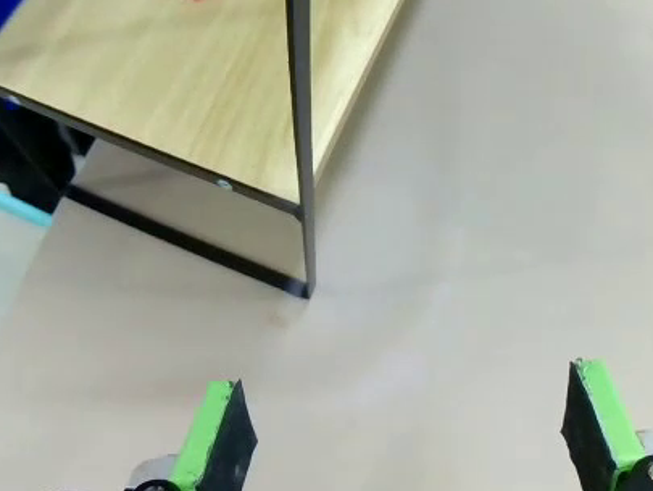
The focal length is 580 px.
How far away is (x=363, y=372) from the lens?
383 millimetres

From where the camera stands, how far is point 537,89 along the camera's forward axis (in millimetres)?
456

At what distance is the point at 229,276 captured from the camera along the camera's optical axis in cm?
40.1

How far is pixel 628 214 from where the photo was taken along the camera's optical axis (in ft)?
1.38

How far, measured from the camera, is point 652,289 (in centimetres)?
40.2

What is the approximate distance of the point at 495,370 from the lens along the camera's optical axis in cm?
38.3

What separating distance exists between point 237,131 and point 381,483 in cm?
24.2

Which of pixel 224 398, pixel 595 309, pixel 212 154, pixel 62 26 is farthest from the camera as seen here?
pixel 595 309

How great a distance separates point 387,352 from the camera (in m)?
0.39

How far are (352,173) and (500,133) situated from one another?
0.407 ft

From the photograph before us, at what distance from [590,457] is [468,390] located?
27.4 centimetres

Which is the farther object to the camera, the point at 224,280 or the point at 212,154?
the point at 224,280

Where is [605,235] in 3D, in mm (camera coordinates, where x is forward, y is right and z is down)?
(416, 214, -6)

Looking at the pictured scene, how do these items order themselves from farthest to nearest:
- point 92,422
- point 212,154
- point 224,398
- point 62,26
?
point 92,422 → point 62,26 → point 212,154 → point 224,398

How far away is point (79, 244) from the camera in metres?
0.41

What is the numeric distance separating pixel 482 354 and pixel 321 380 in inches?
4.37

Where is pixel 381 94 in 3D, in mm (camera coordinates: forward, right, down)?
(450, 43, -119)

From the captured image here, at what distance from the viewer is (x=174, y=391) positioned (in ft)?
1.23

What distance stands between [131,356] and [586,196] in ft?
1.17

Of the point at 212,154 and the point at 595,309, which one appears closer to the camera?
the point at 212,154

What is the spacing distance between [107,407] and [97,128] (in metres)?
0.20

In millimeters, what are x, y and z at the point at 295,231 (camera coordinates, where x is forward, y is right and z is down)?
(413, -22, -10)

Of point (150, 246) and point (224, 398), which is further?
point (150, 246)
